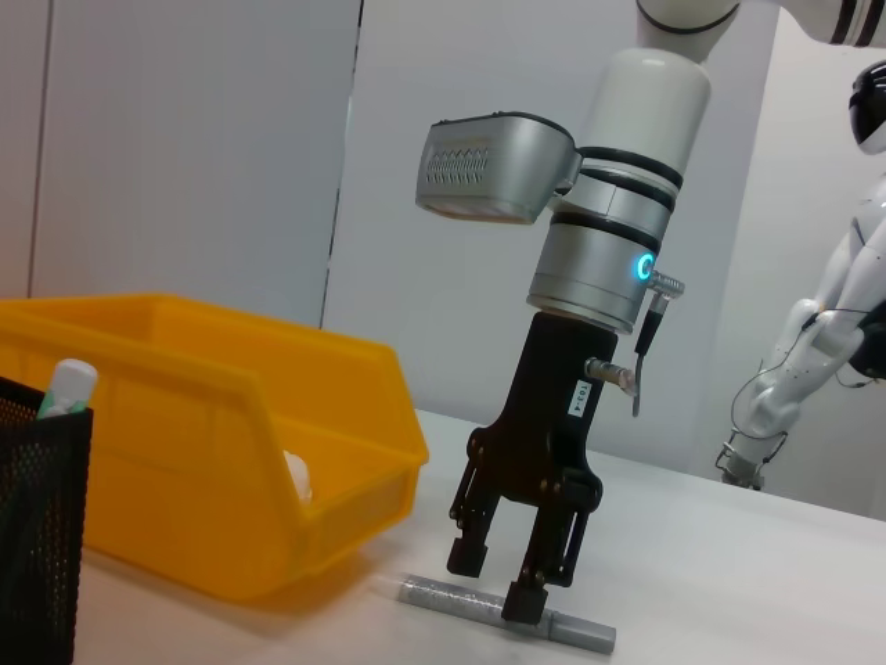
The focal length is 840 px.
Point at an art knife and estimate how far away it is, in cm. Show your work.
Pixel: (582, 633)
Edge pixels: (374, 580), (615, 642)
Span in the image = √((615 − 374)² + (642 − 580)²) = 249 px
Actual span ≈ 13.2 cm
Depth = focal length × actual span / span in the image = 840 × 13.2 / 249 = 44.5 cm
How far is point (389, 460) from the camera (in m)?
0.50
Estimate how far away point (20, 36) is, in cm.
48.7
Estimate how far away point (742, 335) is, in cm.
238.5
